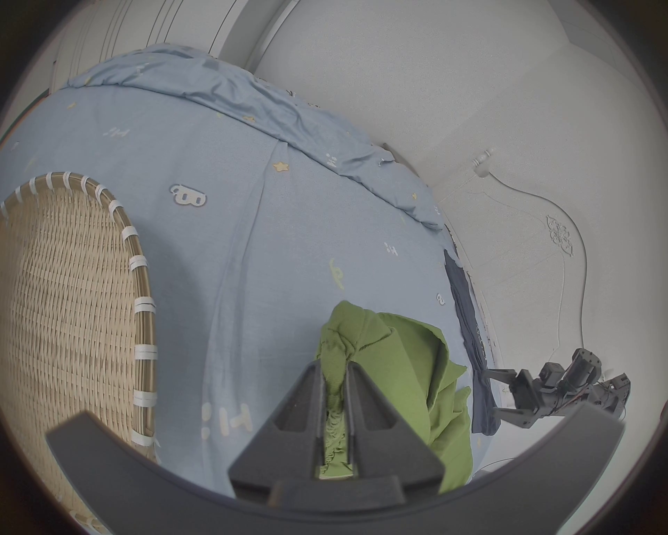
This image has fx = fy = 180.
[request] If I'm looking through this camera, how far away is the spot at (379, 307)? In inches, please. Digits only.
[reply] 11.9
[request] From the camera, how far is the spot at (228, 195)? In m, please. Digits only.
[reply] 0.222
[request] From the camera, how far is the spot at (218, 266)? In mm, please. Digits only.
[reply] 175
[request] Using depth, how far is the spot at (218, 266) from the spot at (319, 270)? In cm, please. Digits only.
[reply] 13.5
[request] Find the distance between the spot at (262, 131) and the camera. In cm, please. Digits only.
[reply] 34.5
